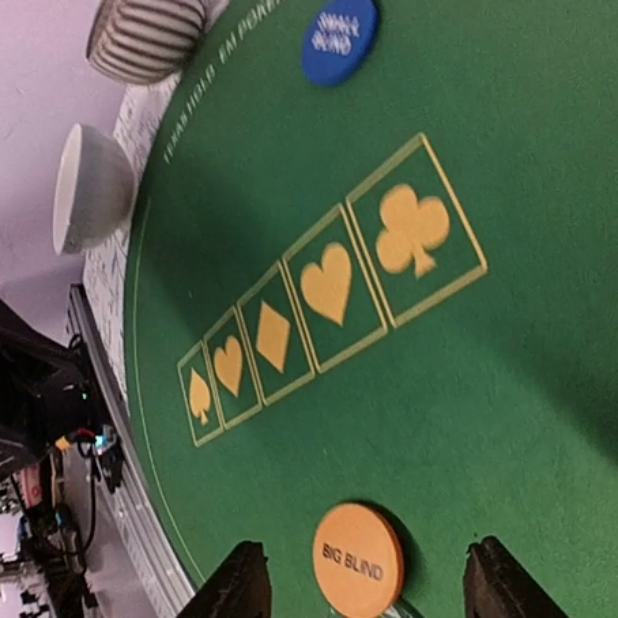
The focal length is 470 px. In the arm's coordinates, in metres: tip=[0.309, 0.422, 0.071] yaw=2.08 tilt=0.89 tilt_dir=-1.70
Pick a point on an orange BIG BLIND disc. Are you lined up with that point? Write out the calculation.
Orange BIG BLIND disc: pixel (355, 547)
Spot straight below the gripper: (497, 493)
Error right in the image ≈ -0.057 m
Error up in the image ≈ -0.032 m
Image right, in the arm's axes = (cos(yaw), sin(yaw)) = (cos(2.08), sin(2.08)) = (-0.487, 0.873)
Image up, in the arm's axes = (-sin(yaw), cos(yaw)) = (-0.873, -0.487)
Move = error right × image right + error up × image up = -0.057 × (-0.487, 0.873) + (-0.032) × (-0.873, -0.487) = (0.056, -0.034) m
Target = tip + move = (0.309, 0.422) + (0.056, -0.034) = (0.365, 0.388) m
Length of the move = √(0.056² + (-0.034)²) = 0.066 m
Lined up (within 0.02 m)? 0.066 ≥ 0.02, so no
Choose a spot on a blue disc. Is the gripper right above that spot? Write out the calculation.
Blue disc: pixel (338, 41)
Spot straight below the gripper: (497, 493)
Error right in the image ≈ -0.060 m
Error up in the image ≈ 0.181 m
Image right, in the arm's axes = (cos(yaw), sin(yaw)) = (cos(2.08), sin(2.08)) = (-0.487, 0.873)
Image up, in the arm's axes = (-sin(yaw), cos(yaw)) = (-0.873, -0.487)
Move = error right × image right + error up × image up = -0.060 × (-0.487, 0.873) + 0.181 × (-0.873, -0.487) = (-0.129, -0.141) m
Target = tip + move = (0.309, 0.422) + (-0.129, -0.141) = (0.180, 0.281) m
Length of the move = √((-0.129)² + (-0.141)²) = 0.191 m
Lined up (within 0.02 m)? 0.191 ≥ 0.02, so no
